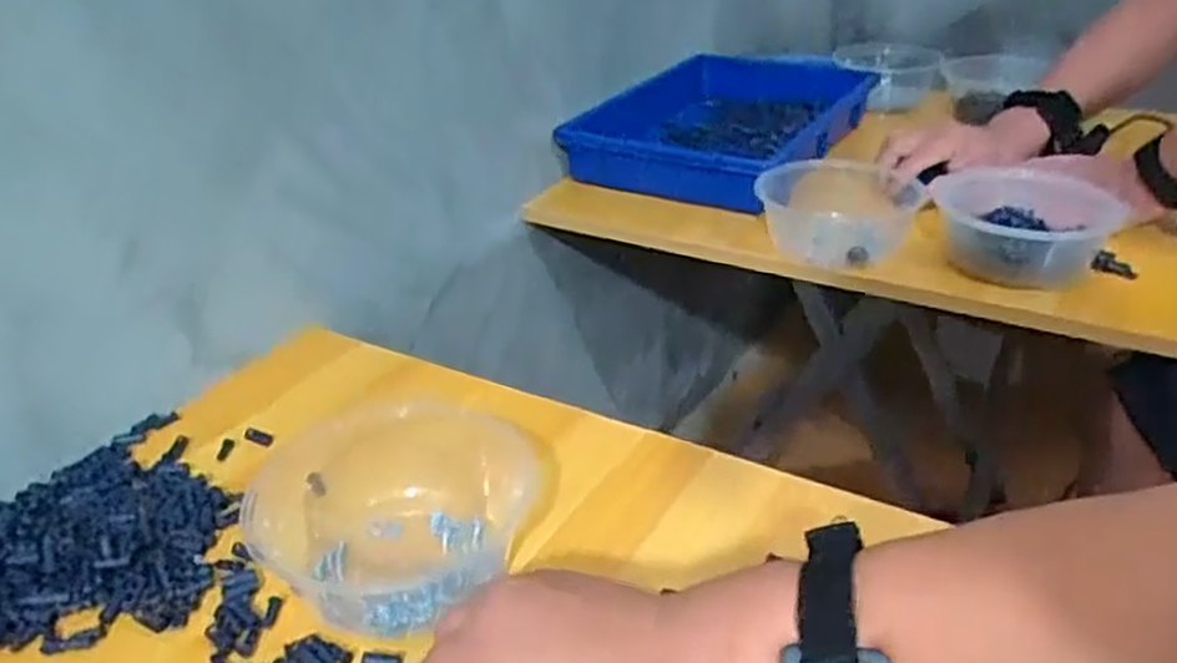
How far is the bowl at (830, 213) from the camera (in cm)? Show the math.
Edge pixels: (754, 187), (927, 198)
Physical size ≈ 15.8 cm
Size in pixels = √((927 − 754)² + (198 − 187)²) = 173 px
Focal length ≈ 930 px
Depth = focal length × physical size / size in pixels = 930 × 15.8 / 173 = 84.9 cm
